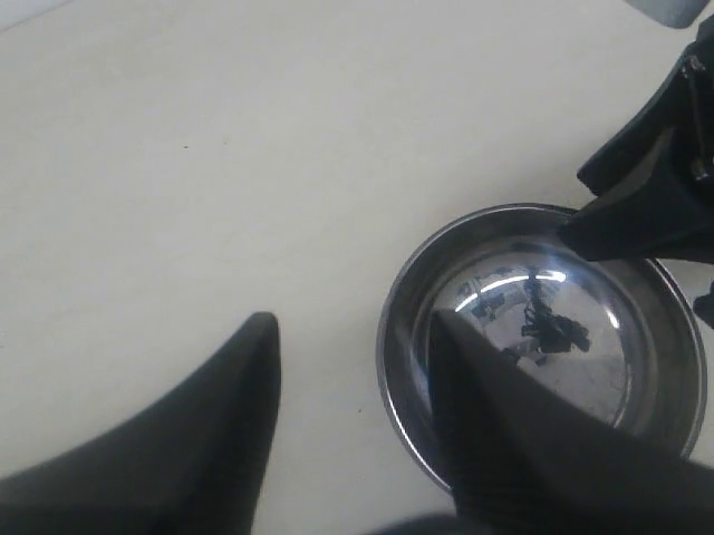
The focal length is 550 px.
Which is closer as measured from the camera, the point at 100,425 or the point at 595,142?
the point at 100,425

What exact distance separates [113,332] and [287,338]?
109 mm

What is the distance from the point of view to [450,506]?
0.295m

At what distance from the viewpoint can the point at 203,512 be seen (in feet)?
0.245

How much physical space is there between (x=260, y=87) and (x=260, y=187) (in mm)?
82

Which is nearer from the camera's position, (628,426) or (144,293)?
(628,426)

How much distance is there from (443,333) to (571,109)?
322 millimetres

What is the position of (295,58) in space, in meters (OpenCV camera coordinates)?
(-0.045, -0.137, 0.408)

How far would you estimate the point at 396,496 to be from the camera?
0.299 m

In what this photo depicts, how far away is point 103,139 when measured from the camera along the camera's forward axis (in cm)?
39.5

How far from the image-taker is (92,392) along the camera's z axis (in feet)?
1.086

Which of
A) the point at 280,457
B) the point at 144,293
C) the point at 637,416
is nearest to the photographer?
the point at 637,416

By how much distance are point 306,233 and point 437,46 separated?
0.172 meters

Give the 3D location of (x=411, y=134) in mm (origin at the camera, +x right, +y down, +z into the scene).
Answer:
(39, -75, 378)

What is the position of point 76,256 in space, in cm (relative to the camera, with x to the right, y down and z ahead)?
(-18.3, 0.9, 36.4)

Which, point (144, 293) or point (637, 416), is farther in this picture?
point (144, 293)

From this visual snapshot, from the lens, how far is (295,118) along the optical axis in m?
0.390

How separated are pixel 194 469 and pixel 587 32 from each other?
418mm

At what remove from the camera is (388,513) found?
296 mm

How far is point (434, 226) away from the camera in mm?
353

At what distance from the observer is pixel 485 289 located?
0.822 ft

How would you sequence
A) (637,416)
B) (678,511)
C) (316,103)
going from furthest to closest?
1. (316,103)
2. (637,416)
3. (678,511)
